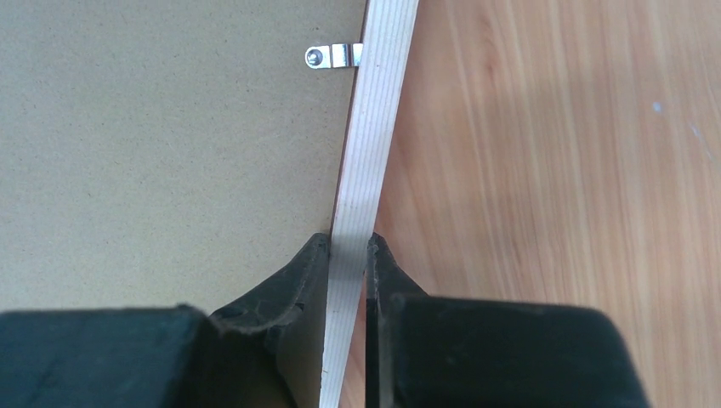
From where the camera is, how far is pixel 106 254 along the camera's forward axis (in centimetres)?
16.7

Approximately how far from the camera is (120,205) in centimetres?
15.9

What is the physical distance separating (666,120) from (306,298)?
0.500 ft

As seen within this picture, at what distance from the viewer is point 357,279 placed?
145 mm

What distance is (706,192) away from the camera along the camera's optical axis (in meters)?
0.147

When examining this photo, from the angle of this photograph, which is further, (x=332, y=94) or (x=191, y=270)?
(x=191, y=270)

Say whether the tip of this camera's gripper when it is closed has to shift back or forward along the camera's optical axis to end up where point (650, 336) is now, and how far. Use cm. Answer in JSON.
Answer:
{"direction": "forward", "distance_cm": 2.0}

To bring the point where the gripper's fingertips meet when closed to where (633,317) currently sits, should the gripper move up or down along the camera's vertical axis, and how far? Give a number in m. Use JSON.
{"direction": "down", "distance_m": 0.035}

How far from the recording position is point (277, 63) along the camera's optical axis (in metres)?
0.139

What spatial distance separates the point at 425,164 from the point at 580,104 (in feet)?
0.206

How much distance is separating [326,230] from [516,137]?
87mm

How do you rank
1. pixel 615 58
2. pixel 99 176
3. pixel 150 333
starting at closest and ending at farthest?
1. pixel 150 333
2. pixel 615 58
3. pixel 99 176

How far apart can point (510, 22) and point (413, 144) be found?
56mm

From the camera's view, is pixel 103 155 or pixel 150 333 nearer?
pixel 150 333

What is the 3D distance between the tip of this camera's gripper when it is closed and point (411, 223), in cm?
3.2

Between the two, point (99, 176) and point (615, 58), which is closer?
point (615, 58)

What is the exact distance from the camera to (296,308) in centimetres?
7.8

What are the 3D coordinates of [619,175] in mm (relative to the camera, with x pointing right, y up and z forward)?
(107, 11, 147)

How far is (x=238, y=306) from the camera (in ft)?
0.260

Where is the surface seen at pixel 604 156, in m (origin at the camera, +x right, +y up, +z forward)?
(0.100, 0.018, 0.145)

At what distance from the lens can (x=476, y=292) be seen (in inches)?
6.55

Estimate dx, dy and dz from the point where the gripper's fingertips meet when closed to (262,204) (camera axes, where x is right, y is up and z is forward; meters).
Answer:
(-0.035, 0.017, 0.007)

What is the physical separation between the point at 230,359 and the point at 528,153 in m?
0.137

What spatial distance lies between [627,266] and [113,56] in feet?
0.759

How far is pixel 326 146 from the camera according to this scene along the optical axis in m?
0.148

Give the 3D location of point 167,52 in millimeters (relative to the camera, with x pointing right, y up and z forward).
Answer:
(-73, 58, 139)

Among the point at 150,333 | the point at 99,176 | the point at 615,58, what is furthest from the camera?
the point at 99,176
